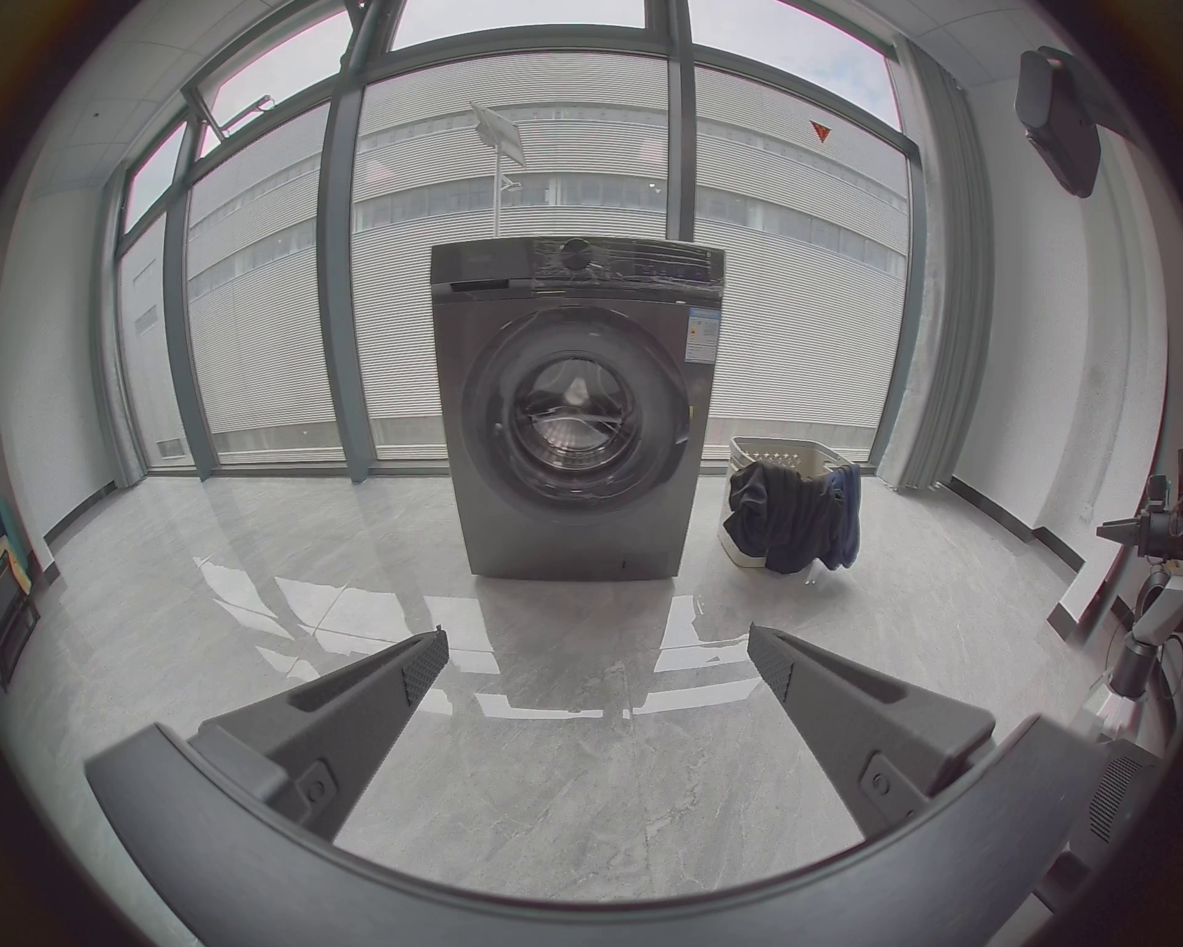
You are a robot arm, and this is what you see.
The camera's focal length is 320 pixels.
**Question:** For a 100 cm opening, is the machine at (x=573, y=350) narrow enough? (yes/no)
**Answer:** Yes

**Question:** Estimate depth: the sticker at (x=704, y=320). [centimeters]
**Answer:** 57.9 cm

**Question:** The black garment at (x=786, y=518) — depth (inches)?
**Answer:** 29.8 in

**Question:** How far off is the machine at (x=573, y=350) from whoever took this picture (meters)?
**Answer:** 0.607 m

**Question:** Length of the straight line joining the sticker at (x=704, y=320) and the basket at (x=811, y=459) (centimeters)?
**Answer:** 72.9 cm

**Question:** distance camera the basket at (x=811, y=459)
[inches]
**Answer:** 39.0 in

